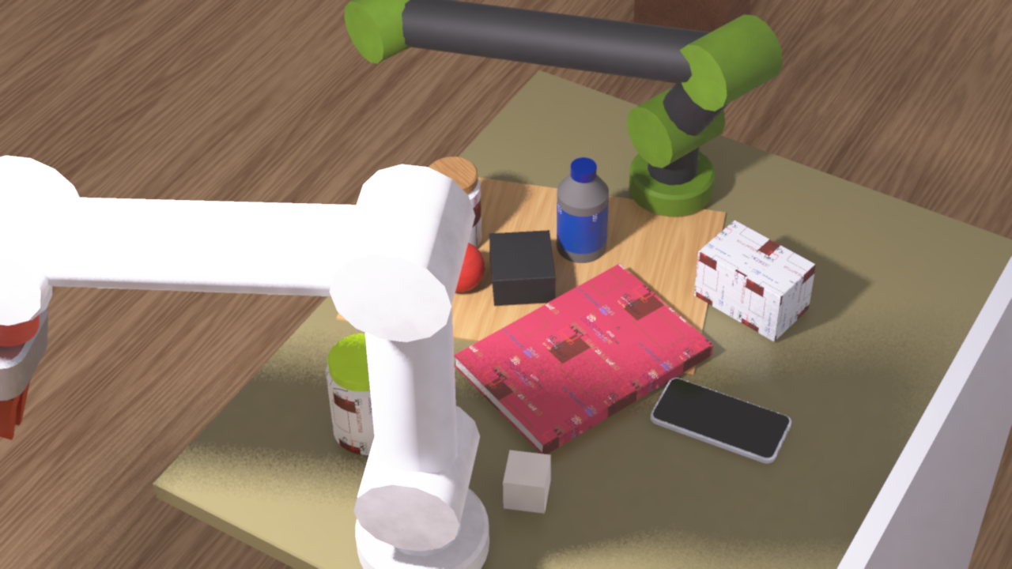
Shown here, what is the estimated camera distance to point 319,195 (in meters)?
3.291

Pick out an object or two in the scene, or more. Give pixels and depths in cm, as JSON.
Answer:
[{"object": "box", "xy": [754, 280], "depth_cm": 189.8}]

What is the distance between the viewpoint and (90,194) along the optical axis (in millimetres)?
3300

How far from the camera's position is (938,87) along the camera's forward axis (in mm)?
3500

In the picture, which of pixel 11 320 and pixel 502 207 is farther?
pixel 502 207

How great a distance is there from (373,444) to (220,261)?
0.297 m

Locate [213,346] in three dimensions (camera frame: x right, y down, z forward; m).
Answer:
(-0.515, 0.109, 3.015)

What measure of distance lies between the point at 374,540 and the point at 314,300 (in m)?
1.422

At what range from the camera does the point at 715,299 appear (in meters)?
1.960

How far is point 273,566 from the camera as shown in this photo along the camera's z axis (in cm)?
268.3

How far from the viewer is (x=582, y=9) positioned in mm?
3703

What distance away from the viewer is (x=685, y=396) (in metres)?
1.868

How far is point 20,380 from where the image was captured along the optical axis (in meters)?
1.601

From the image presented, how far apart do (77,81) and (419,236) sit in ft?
7.646

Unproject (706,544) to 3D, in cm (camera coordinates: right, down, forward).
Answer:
(20.3, 26.4, 173.8)

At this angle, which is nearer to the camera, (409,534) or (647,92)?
(409,534)

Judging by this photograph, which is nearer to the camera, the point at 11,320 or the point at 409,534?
the point at 11,320

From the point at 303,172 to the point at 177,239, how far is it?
1905 mm
